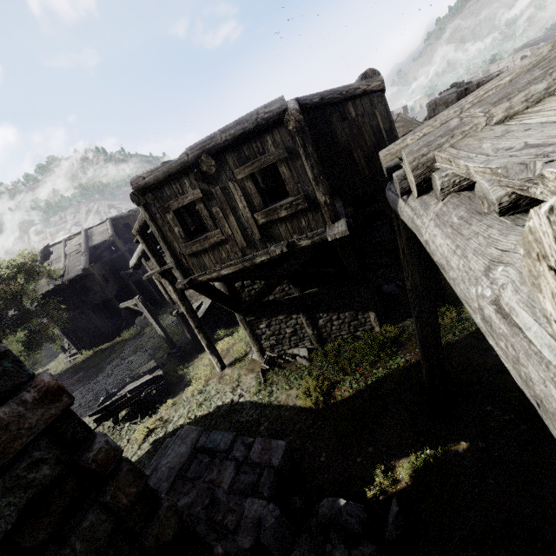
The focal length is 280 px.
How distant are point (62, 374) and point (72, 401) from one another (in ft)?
88.5

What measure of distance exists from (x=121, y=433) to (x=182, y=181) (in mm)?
11062

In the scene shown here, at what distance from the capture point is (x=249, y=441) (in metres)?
6.79

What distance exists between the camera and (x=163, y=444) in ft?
30.0

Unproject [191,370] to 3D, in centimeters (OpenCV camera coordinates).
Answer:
(-440, 471, 1414)

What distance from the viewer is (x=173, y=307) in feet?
48.5

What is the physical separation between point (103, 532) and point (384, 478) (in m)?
5.10

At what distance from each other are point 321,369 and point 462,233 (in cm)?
902

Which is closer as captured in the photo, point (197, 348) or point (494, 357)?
point (494, 357)

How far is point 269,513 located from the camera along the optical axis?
17.1ft

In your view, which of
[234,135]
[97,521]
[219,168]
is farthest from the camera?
[219,168]

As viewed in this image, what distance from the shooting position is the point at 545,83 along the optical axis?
200cm

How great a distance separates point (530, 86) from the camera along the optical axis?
2.04 metres

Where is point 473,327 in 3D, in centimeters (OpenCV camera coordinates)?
(592, 151, 840)

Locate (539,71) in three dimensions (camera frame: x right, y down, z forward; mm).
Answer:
(1930, -1521, 2049)

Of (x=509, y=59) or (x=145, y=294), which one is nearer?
(x=145, y=294)

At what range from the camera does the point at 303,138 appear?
622cm

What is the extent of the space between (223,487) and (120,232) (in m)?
28.0

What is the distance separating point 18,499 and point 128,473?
0.92 m

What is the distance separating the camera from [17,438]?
230cm

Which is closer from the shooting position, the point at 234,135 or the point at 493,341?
the point at 493,341

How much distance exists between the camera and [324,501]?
211 inches

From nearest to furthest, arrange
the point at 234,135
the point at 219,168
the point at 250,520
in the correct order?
the point at 250,520, the point at 234,135, the point at 219,168
